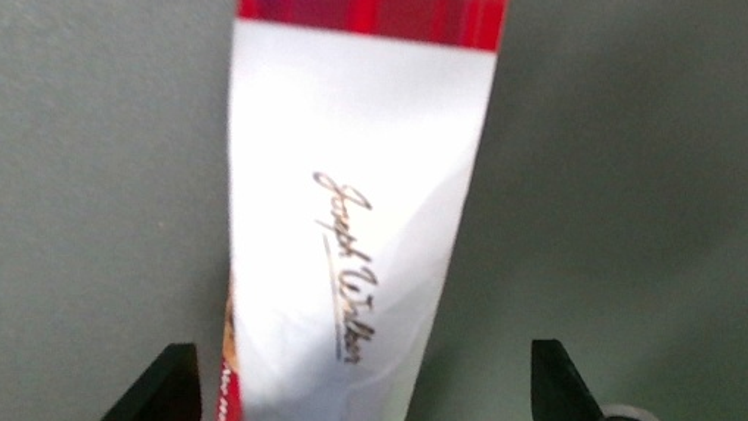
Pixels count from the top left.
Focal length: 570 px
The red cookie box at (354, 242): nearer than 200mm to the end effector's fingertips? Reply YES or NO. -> YES
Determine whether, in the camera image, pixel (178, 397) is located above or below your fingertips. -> below
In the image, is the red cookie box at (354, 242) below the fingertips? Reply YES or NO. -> NO
